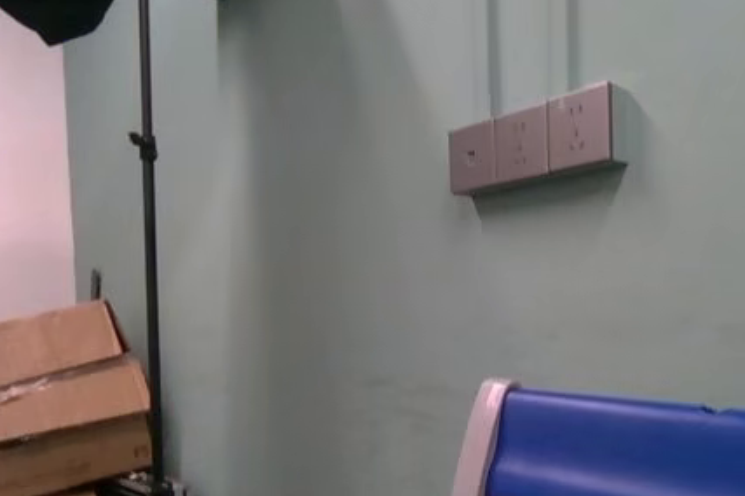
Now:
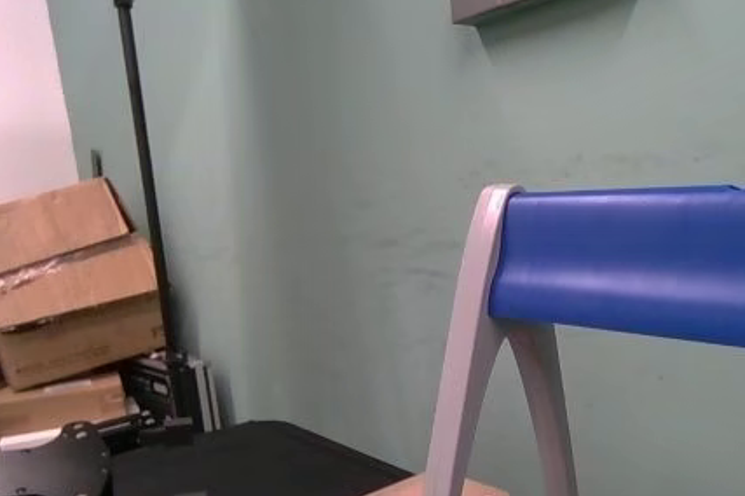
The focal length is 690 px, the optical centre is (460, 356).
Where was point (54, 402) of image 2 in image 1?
out of view
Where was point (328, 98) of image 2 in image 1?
[330, 246]
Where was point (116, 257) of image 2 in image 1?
[106, 377]
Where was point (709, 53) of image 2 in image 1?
[682, 241]
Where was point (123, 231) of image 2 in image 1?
[116, 352]
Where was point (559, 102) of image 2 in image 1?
[546, 270]
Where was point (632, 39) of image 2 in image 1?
[613, 223]
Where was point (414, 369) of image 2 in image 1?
out of view
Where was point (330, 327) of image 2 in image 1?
[316, 460]
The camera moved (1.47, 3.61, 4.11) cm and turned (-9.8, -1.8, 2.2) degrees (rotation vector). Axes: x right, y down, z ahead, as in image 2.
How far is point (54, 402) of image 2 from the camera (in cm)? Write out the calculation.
Match in image 1: out of view, so can't triangulate
Depth by eye ≈ 164.3 cm
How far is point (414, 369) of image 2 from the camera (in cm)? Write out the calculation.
Match in image 1: out of view, so can't triangulate
Depth by eye ≈ 112.9 cm
